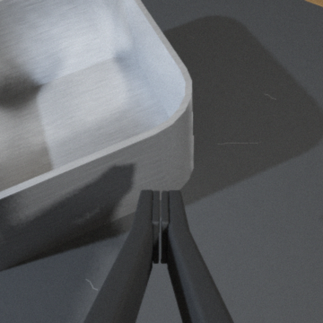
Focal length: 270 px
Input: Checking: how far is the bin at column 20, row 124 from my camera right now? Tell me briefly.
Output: Roughly 263 millimetres from the viewpoint.
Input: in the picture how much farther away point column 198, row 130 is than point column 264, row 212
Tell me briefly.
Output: By about 40 millimetres.
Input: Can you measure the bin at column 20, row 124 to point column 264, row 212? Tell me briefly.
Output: About 236 millimetres apart.
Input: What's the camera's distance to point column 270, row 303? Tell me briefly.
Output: That's 172 millimetres.
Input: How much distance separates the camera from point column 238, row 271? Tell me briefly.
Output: I'd say 183 millimetres.
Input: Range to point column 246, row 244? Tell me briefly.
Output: 191 millimetres.
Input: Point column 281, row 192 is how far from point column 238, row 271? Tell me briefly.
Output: 68 millimetres or so.
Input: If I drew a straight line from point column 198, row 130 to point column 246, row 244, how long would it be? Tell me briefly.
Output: About 103 millimetres.
